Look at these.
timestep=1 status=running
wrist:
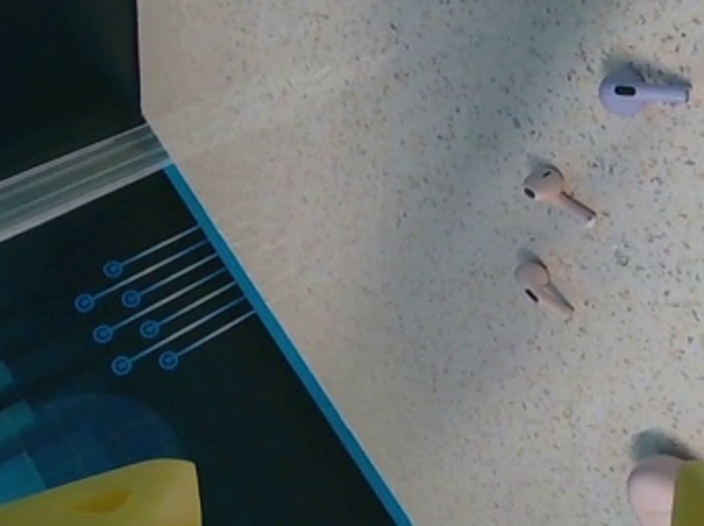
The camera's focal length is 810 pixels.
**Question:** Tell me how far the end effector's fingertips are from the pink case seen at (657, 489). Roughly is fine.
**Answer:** approximately 11 inches

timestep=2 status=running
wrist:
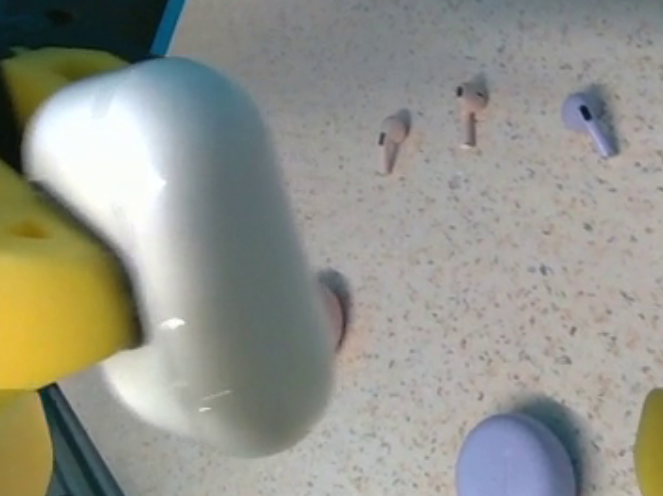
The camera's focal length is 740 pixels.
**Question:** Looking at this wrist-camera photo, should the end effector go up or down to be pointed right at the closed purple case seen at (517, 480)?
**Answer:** down

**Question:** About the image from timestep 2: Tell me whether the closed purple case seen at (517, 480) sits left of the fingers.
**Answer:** no

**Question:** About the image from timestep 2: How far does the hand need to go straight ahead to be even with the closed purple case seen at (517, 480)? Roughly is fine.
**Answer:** approximately 5 inches

